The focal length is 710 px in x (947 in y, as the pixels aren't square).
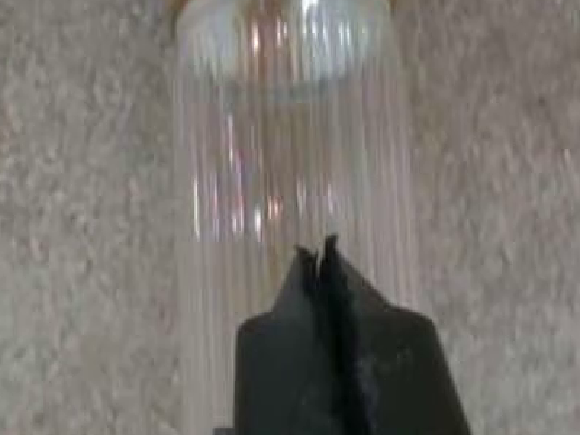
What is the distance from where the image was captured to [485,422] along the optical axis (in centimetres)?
17.7

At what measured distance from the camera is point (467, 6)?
0.199 metres

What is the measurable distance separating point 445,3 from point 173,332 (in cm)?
10.0

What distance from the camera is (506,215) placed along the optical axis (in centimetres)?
18.8

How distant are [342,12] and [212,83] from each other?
2.8 cm

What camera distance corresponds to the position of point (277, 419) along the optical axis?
10.3cm

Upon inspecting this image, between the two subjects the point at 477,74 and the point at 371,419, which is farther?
the point at 477,74

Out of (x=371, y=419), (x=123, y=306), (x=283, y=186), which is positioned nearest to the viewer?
(x=371, y=419)

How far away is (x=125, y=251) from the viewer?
0.177m

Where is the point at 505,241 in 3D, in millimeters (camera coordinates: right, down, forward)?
(56, 5, 187)

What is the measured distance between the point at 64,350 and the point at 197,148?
5.5 cm

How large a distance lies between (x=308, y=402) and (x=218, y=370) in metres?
0.045

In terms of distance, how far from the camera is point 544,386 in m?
0.180

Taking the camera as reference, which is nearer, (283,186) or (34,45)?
(283,186)

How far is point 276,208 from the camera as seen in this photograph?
0.475 feet

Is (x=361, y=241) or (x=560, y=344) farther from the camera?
(x=560, y=344)

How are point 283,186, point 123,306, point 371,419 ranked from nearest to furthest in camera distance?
point 371,419 → point 283,186 → point 123,306

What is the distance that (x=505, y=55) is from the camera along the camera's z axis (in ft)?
0.646

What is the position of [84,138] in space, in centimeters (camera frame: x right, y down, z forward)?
(-5.3, -1.5, 18.1)

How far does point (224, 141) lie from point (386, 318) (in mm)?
48

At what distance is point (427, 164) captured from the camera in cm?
18.9

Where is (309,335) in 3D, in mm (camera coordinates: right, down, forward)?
(3, 15, 117)
